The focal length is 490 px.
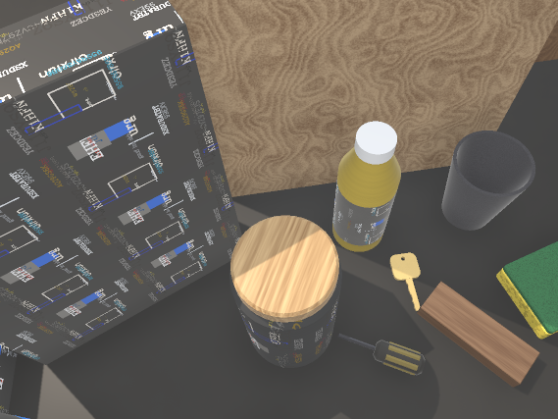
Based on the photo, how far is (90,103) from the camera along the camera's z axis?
0.247 metres

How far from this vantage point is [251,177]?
491 millimetres

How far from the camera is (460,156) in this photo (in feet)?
1.491

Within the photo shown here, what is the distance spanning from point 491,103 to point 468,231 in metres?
0.126

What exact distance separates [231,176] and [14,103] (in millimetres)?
271

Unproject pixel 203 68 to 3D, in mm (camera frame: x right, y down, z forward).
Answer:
(-54, -102, 354)

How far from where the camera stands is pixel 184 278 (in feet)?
1.509

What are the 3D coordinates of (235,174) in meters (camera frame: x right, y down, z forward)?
(-0.042, -0.035, 0.482)

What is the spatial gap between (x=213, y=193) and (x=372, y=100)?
0.155m

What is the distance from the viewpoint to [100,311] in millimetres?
423

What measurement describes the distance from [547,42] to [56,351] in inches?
19.50

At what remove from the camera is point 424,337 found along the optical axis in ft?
1.453

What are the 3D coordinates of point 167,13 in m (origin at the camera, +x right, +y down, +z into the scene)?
(-0.056, -0.098, 0.243)

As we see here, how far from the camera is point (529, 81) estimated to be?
573 millimetres

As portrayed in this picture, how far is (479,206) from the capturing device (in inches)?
17.09

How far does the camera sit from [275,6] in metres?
0.315
